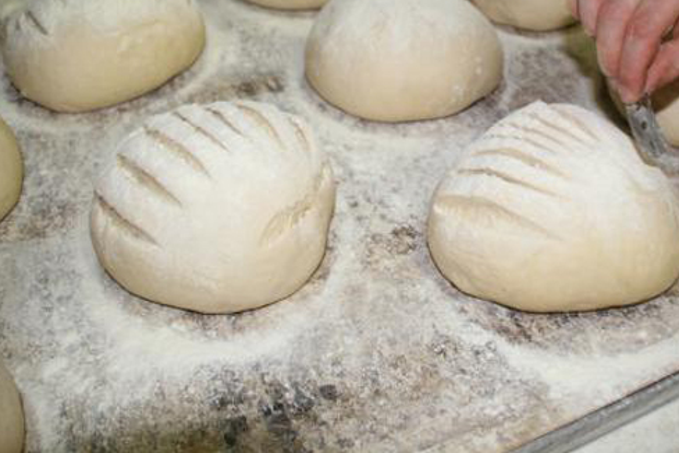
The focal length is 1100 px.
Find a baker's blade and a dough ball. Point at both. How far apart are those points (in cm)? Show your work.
Baker's blade: at (646, 130), depth: about 80.0 cm
Dough ball: at (557, 216), depth: about 74.3 cm
Gap in the image plane: about 9.5 cm
Depth gap = 80.0 - 74.3 = 5.7 cm
Straight-line distance = sqrt(gap in the image plane^2 + depth gap^2) = sqrt(9.5^2 + 5.7^2) = 11.1 cm
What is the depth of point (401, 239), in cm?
81.3
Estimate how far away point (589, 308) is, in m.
0.76
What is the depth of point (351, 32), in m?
0.91
